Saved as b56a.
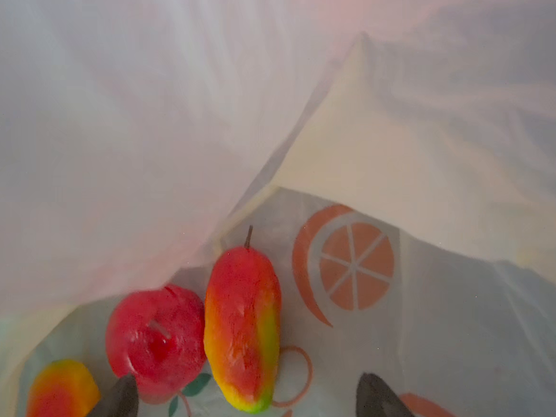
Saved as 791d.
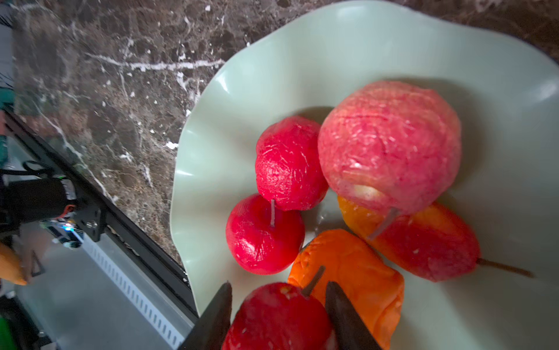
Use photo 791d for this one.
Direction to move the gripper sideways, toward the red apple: right.
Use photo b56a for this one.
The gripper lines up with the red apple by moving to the left.
